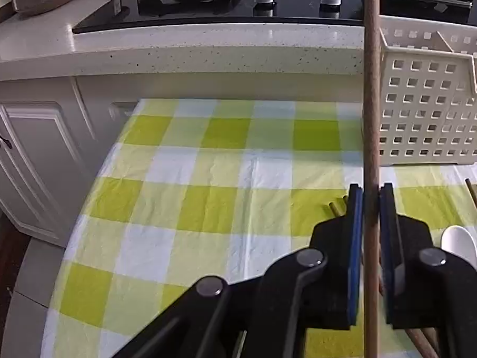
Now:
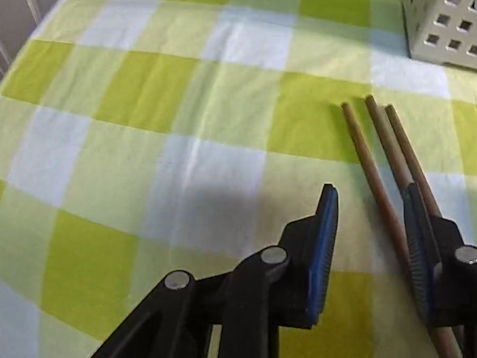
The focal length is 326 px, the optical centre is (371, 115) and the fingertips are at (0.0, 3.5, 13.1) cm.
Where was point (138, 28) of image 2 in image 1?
[189, 169]
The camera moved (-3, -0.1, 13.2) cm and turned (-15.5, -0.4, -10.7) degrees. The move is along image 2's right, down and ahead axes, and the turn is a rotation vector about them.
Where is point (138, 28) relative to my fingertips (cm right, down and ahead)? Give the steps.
Same point in image 1: (189, 169)
Lens distortion: too large to triangulate
Depth ≈ 18.6 cm
Right of the camera ≈ -16.9 cm
Down from the camera ≈ -6.3 cm
From the fingertips = (right, down, depth) - fingertips = (-16.9, -6.3, 18.6) - (0.0, 3.5, 13.1) = (-16.9, -9.8, 5.5) cm
If I closed now, would that point be between the fingertips? no
